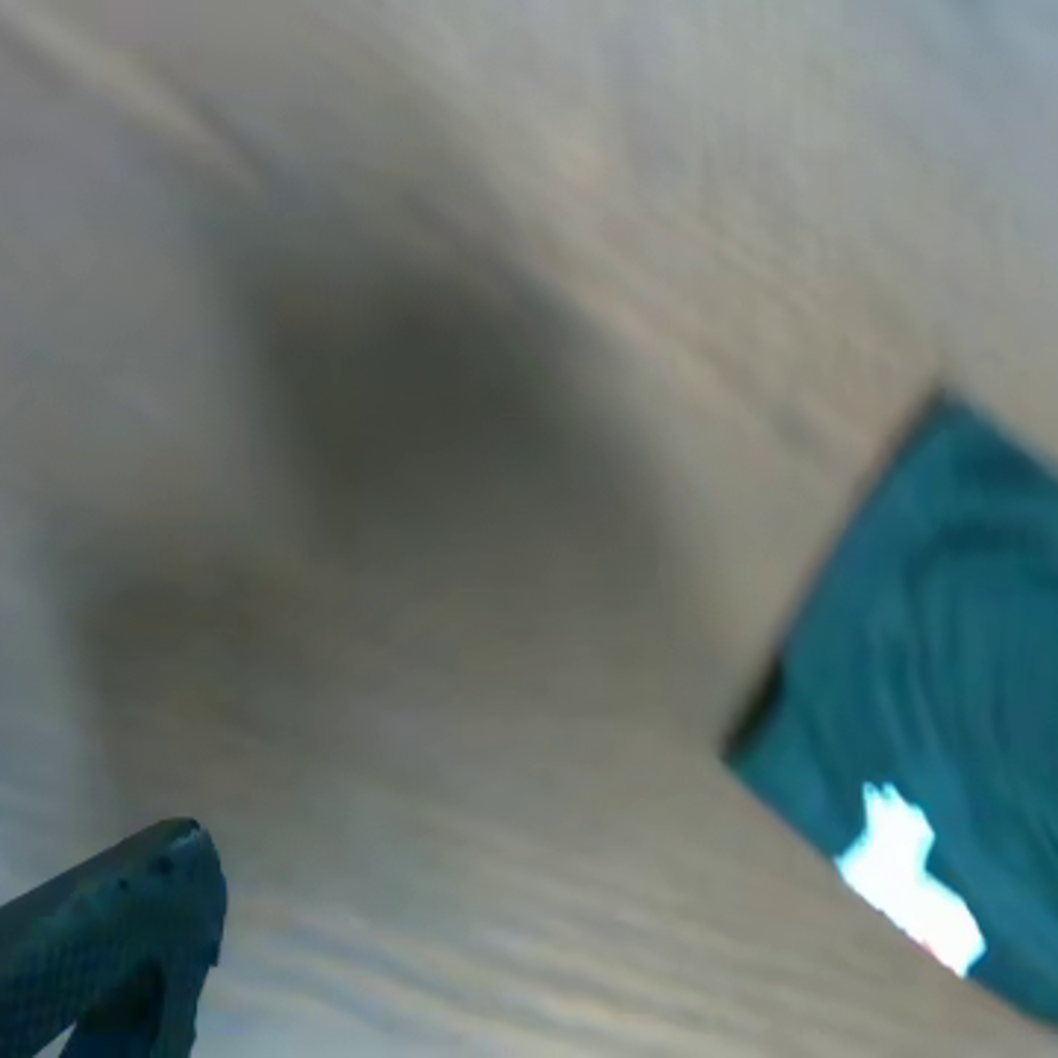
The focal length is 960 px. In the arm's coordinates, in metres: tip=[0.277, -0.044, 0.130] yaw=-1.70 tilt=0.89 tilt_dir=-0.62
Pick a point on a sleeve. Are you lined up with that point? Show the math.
Sleeve: at (991, 677)
Spot straight below the gripper: (344, 840)
Offset right in the picture ≈ 0.207 m
Offset up in the picture ≈ 0.054 m
Picture right, in the arm's axes = (cos(yaw), sin(yaw)) = (cos(-1.70), sin(-1.70)) = (-0.129, -0.992)
Picture up, in the arm's axes = (-sin(yaw), cos(yaw)) = (0.992, -0.129)
Move = offset right × picture right + offset up × picture up = 0.207 × (-0.129, -0.992) + 0.054 × (0.992, -0.129) = (0.027, -0.212) m
New position = tip + move = (0.277, -0.044) + (0.027, -0.212) = (0.304, -0.256) m
Distance to move = √(0.027² + (-0.212)²) = 0.214 m
Lined up (within 0.02 m)? 0.214 ≥ 0.02, so no
